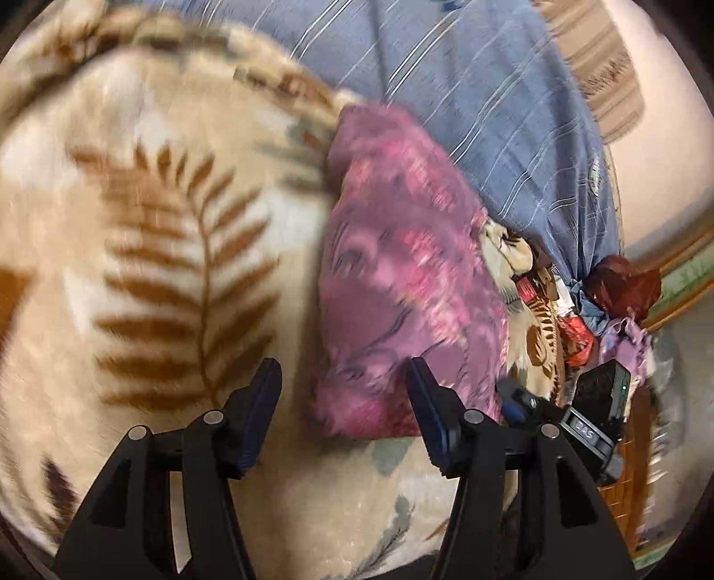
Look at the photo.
Length of the straight line joining point column 373, row 230 and the beige leaf-print blanket @ column 169, row 249? A rough figure will do. Spell it out.
ten centimetres

Length of the straight line joining point column 539, row 462 and point column 318, row 175? A rough figure will do. Spell it out.
twenty-three centimetres

Length of the straight line joining point column 253, row 185 and point column 425, row 232? A rough figure will do. Spell it out.
eleven centimetres

Length of the straight line joining point column 537, row 419 and point column 177, row 287? A rough figure will do. Spell it out.
twenty-six centimetres

Which has the larger depth value, point column 177, row 287 or point column 537, row 419?
point column 537, row 419

